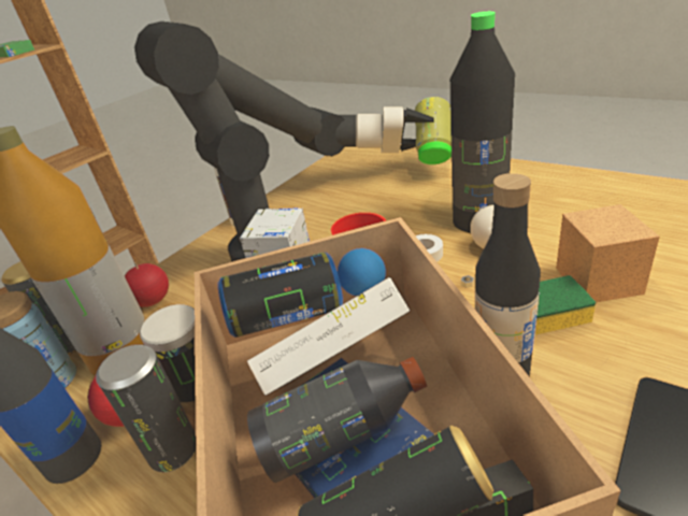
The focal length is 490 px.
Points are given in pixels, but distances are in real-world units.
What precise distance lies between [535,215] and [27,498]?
1.400 m

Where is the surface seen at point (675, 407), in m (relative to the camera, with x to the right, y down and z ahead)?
(0.316, 0.143, 0.462)

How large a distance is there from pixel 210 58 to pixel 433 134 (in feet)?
1.429

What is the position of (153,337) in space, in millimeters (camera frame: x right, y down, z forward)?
(-204, 85, 519)

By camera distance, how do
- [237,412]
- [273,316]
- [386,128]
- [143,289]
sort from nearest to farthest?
[273,316]
[237,412]
[143,289]
[386,128]

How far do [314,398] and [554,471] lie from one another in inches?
7.72

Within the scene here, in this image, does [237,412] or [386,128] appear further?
[386,128]

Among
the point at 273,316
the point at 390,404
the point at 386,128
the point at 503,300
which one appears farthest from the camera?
the point at 386,128

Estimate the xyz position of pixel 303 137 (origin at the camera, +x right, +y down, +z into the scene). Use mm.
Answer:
(-72, -216, 865)

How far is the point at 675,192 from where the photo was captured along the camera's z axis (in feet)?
2.580

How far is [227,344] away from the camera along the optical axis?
2.080 feet

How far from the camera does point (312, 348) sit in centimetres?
48.1

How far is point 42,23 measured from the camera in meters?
1.322

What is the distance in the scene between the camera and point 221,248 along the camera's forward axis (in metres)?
0.847

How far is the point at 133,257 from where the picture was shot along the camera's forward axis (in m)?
1.837

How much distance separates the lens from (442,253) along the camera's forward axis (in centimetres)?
73.1

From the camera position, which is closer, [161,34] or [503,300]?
[503,300]

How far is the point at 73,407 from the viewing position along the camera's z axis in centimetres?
49.3

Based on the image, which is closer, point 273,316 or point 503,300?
point 503,300

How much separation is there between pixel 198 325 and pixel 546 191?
2.110 ft

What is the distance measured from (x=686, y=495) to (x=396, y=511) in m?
0.260

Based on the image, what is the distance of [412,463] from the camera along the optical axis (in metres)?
0.329

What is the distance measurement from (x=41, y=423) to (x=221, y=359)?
0.182 metres
